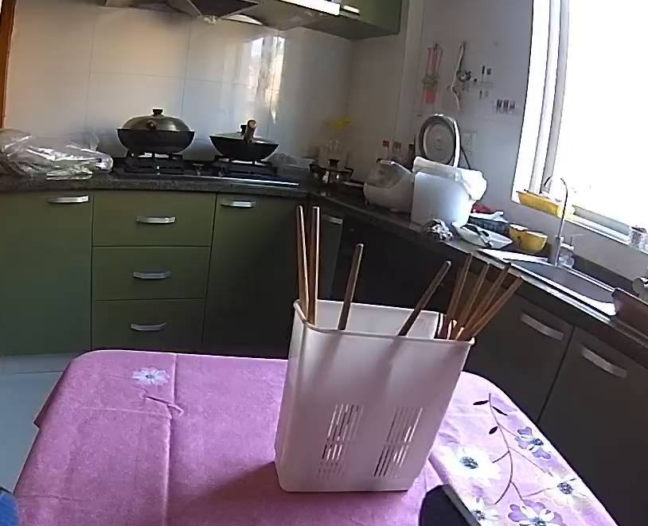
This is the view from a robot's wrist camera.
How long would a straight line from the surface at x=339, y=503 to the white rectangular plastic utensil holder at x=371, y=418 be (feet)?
0.3
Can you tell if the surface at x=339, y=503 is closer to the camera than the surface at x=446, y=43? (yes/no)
yes
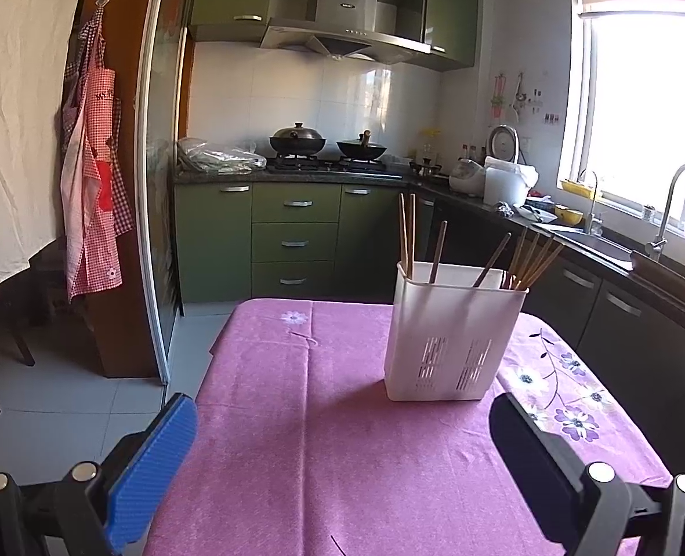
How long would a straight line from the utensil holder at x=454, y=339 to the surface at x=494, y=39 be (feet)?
7.7
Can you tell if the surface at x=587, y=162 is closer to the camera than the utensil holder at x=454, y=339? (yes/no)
no
